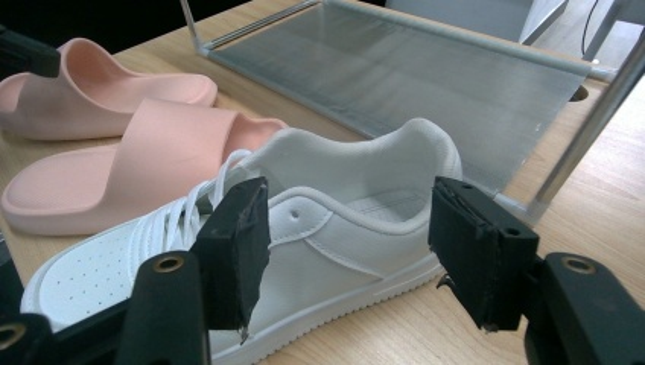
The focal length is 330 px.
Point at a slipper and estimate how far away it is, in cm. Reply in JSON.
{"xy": [79, 105], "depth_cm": 34.0}
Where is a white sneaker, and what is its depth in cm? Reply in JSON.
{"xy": [350, 189], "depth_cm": 24.1}
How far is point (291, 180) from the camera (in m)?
0.21
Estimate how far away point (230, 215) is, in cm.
8.0
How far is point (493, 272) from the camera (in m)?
0.07
